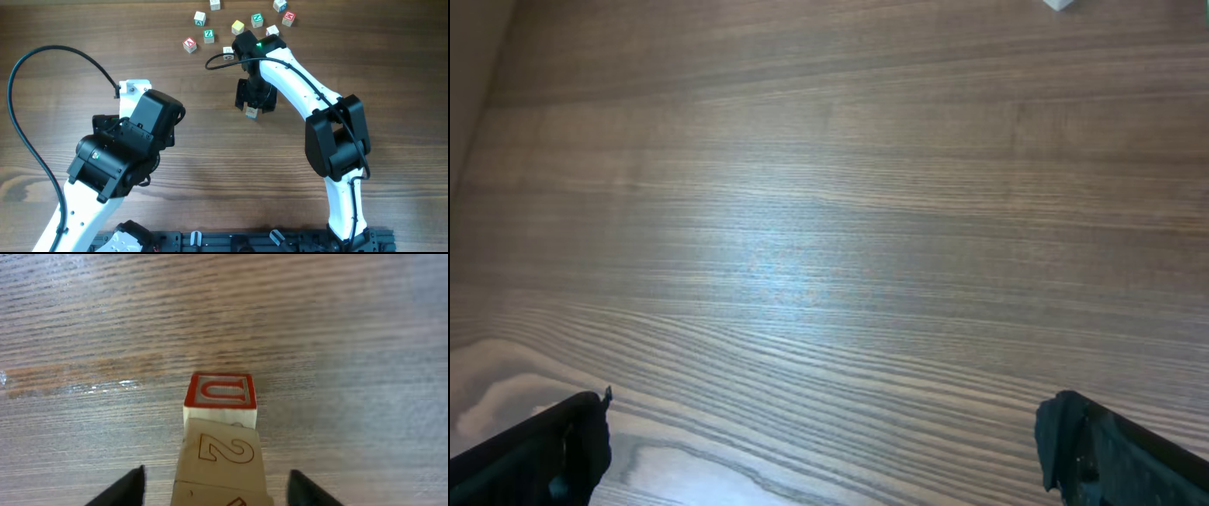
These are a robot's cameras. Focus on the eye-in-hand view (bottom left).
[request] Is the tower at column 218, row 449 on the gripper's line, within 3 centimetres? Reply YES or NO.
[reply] YES.
